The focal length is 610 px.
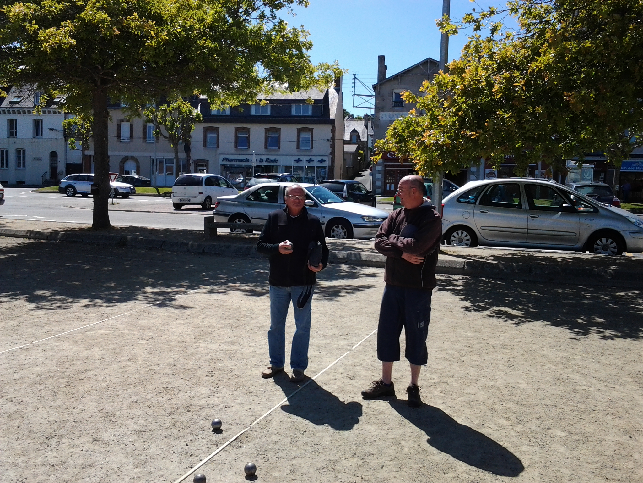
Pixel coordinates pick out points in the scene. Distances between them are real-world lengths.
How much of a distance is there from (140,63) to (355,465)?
12131 mm

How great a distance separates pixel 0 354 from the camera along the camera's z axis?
18.5 feet

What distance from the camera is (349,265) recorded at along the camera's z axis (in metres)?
11.5

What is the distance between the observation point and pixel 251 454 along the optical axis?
377cm

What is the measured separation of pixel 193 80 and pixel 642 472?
1257 cm

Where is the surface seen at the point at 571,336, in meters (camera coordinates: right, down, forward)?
(2.78, 1.05, 6.75)

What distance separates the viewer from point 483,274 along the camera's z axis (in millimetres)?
10594

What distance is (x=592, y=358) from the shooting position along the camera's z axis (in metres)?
5.93

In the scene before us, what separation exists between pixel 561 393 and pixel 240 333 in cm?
327

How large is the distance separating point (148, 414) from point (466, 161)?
7225 millimetres

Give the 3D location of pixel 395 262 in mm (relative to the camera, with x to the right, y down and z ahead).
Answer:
(577, 165, 4723)

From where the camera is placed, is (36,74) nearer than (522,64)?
No

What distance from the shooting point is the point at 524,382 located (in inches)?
204

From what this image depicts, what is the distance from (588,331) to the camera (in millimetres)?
6980

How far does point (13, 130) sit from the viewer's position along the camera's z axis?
59531 millimetres

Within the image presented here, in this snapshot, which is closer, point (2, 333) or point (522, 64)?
point (2, 333)

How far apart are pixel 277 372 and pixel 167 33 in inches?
378

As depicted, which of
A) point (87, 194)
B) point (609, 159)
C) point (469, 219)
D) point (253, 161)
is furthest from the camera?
point (253, 161)

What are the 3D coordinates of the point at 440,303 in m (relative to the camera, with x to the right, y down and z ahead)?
(1.64, 0.85, 8.39)

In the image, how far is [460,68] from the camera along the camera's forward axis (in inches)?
398

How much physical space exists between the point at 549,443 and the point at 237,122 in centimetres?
5209

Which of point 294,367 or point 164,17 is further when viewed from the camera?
point 164,17

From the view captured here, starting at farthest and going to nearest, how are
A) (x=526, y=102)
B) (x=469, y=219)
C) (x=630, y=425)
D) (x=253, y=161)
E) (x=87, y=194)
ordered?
(x=253, y=161) > (x=87, y=194) > (x=469, y=219) > (x=526, y=102) > (x=630, y=425)
